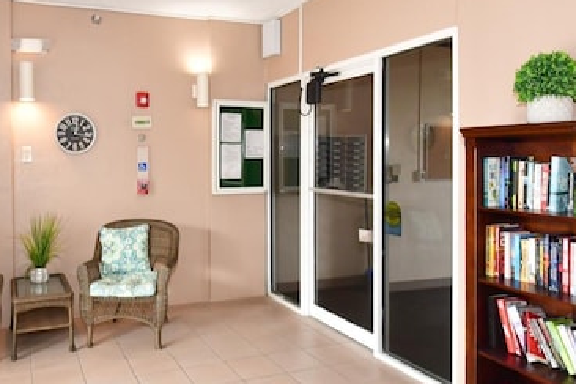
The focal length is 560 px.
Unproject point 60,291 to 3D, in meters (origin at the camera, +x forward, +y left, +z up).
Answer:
(4.13, 1.76, -0.77)

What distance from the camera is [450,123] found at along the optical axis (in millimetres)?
3667

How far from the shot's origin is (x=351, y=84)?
4604 mm

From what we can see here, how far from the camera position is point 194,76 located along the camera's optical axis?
550 cm

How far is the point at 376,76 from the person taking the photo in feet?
13.8

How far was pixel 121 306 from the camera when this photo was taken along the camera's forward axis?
4347 millimetres

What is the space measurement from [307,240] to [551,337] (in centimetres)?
269

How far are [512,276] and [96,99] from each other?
12.4 ft

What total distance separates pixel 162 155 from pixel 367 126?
2.03 meters

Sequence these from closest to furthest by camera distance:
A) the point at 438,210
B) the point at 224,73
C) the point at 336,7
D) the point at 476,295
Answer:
1. the point at 476,295
2. the point at 438,210
3. the point at 336,7
4. the point at 224,73

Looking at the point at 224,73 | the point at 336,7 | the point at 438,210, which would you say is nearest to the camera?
the point at 438,210

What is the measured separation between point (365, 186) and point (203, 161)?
71.5 inches

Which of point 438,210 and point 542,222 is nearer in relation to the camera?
point 542,222

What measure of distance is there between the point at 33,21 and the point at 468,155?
3.85 meters

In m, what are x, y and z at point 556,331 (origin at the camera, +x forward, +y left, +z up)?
(2.69, -1.19, -0.63)

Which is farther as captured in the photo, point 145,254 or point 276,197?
point 276,197

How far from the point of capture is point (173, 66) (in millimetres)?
5393

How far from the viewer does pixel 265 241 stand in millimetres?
5886

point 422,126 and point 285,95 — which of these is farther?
point 285,95

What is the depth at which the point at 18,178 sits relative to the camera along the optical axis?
15.4 feet

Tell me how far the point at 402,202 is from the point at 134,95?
8.83ft

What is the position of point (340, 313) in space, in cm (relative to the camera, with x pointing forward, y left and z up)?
(490, -44, -105)

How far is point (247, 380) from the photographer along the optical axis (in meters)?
3.74
